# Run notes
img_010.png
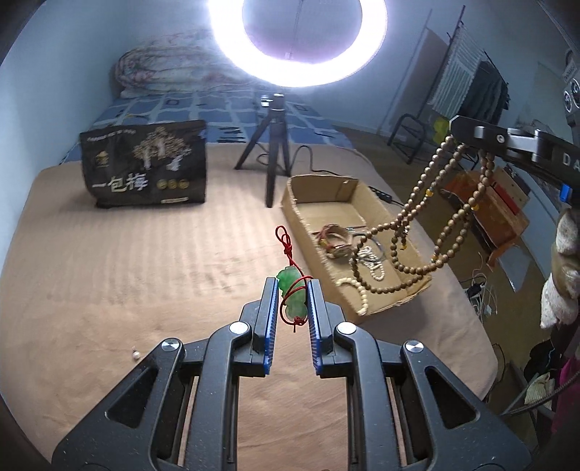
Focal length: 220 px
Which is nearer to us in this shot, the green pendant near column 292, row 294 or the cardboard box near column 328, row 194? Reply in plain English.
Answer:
Pretty sure it's the green pendant.
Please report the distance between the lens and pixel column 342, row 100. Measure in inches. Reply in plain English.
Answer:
Somewhere near 65.4 in.
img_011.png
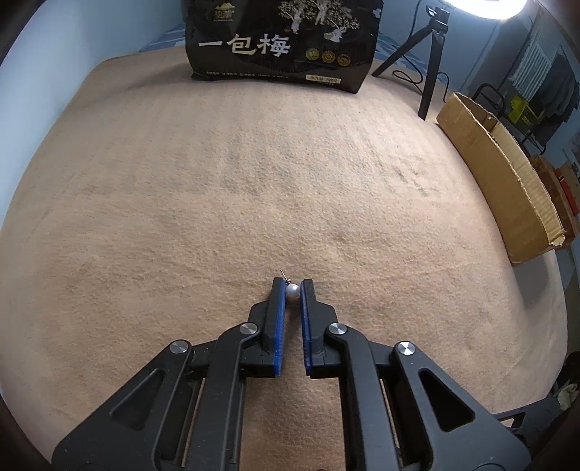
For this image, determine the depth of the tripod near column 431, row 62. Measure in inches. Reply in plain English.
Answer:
Somewhere near 8.6 in.
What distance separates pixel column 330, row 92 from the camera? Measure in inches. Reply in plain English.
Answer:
I'd estimate 9.6 in.
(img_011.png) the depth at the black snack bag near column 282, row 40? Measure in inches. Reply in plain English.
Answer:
The depth is 7.8 in.
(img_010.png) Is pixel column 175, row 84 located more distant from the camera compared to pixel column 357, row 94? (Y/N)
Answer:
N
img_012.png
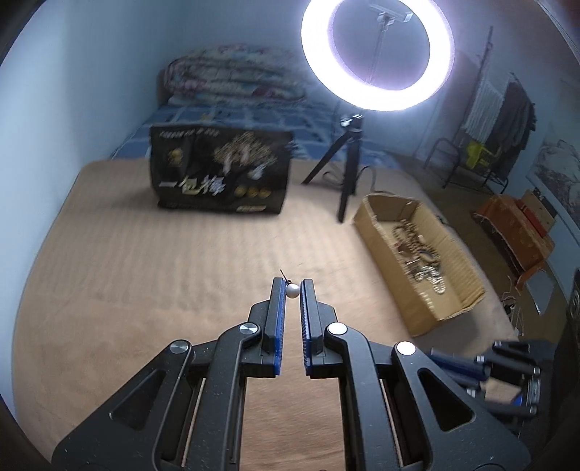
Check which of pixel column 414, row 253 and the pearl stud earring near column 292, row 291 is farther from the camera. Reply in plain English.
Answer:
I think pixel column 414, row 253.
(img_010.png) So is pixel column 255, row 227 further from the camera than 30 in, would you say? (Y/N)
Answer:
N
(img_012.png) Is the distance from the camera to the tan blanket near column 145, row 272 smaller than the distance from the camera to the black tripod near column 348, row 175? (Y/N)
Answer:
Y
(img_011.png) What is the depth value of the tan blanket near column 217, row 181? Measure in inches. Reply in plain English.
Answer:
Estimated at 6.1 in.
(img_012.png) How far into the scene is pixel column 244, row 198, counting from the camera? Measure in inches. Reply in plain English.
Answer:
Its depth is about 14.4 in.
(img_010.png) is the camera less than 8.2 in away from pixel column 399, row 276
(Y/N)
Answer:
N
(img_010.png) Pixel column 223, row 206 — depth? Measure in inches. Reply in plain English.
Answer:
About 15.2 in from the camera.
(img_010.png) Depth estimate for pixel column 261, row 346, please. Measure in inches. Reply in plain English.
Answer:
About 2.9 in.
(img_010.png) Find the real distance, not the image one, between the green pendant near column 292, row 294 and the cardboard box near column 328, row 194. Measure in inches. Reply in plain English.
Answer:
~13.8 in
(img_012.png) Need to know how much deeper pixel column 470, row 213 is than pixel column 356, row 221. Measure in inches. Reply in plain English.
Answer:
About 39.4 in further away.
